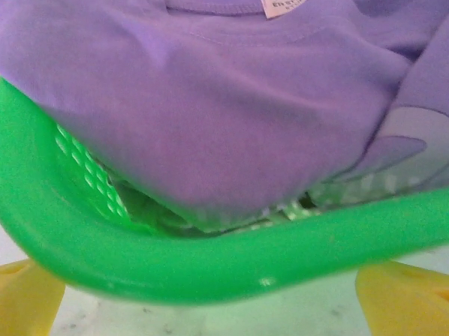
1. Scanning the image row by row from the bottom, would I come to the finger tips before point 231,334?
no
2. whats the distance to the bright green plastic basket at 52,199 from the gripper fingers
roughly 51 millimeters
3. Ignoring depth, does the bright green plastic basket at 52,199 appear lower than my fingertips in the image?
no
